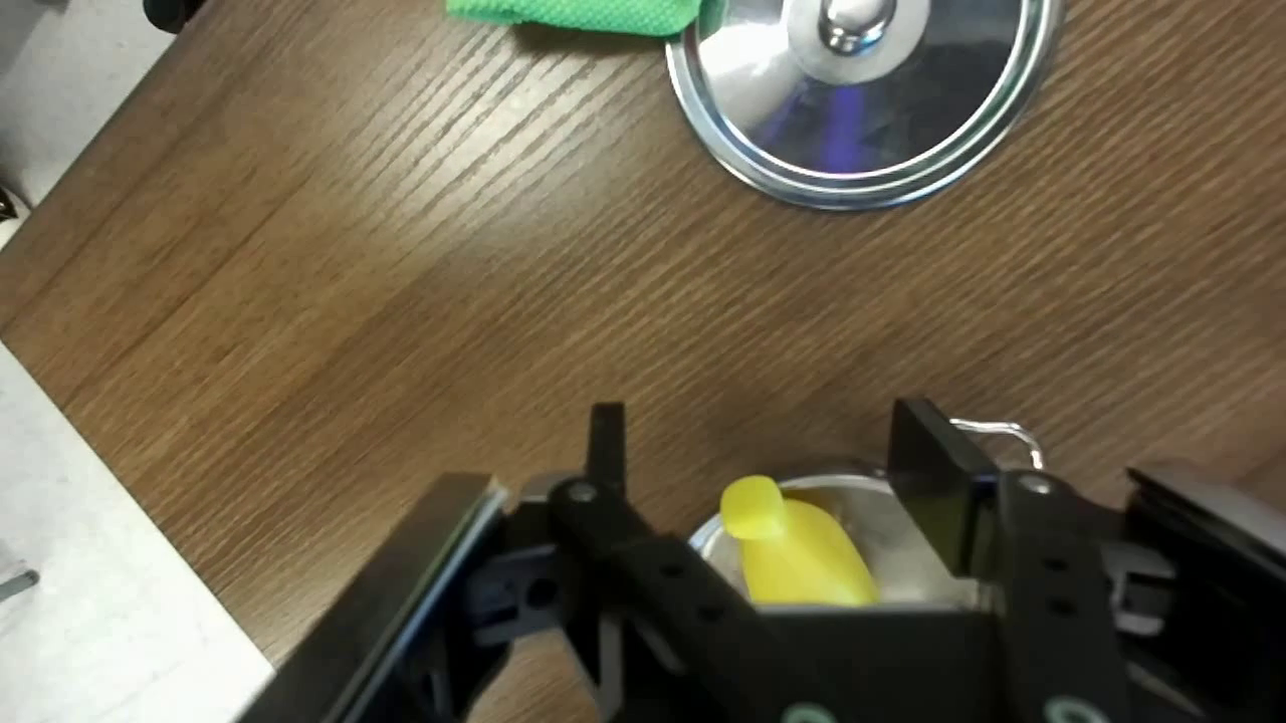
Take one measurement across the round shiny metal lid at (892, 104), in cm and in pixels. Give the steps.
Real size ≈ 8.6 cm
Edge pixels: (681, 104), (1023, 104)
Size in the image = 1023 - 681 = 342 px
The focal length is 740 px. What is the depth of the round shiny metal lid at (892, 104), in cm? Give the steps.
Depth = focal length * real size / size in the image = 740 * 8.6 / 342 = 18.6 cm
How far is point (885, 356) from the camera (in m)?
0.20
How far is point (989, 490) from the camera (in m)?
0.13
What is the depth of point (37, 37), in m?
0.95
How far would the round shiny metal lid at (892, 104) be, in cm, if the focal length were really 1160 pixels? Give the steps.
Depth = focal length * real size / size in the image = 1160 * 8.6 / 342 = 29.2 cm
